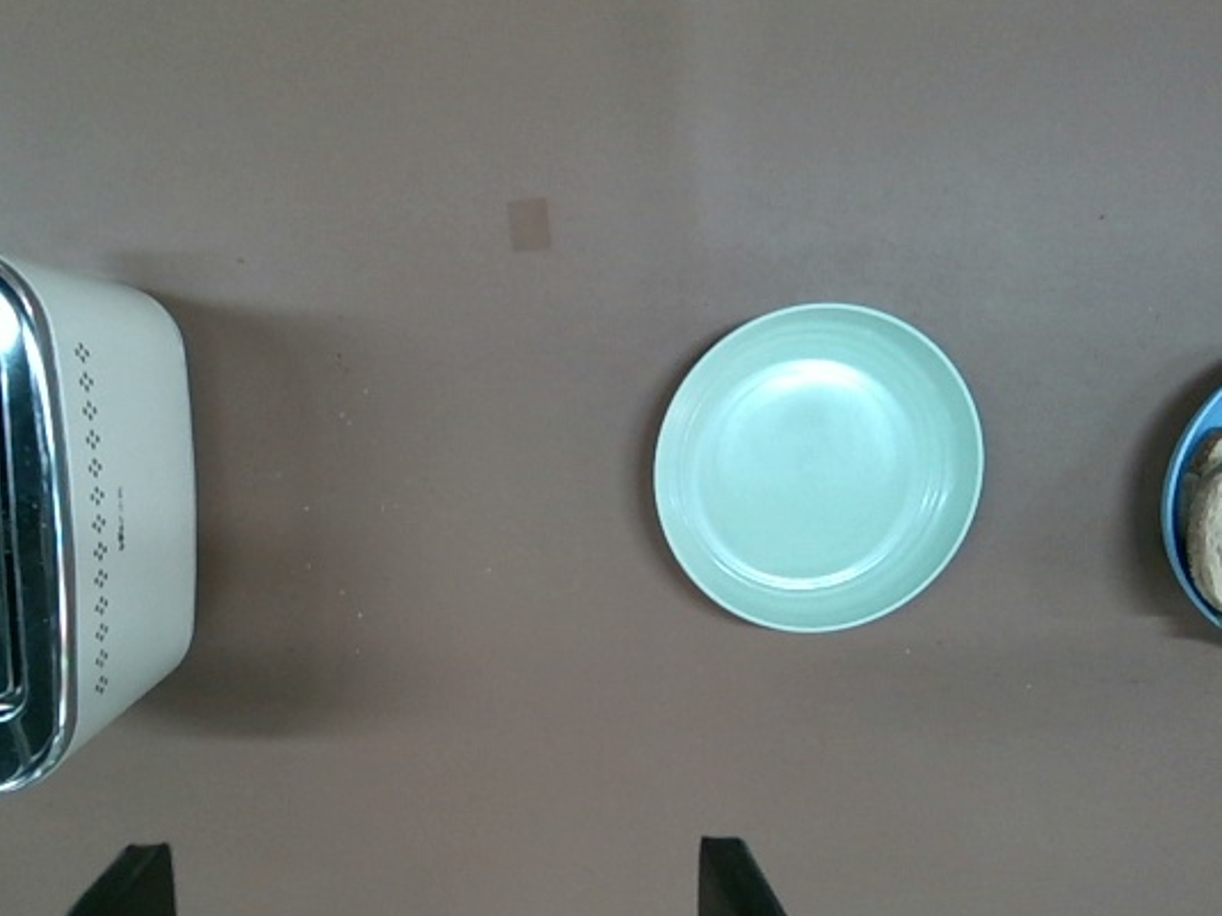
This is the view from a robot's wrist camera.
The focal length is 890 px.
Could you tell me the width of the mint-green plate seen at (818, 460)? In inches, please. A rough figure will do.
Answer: It's about 8 in across.
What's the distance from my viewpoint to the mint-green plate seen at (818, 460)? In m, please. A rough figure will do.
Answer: Looks like 0.55 m.
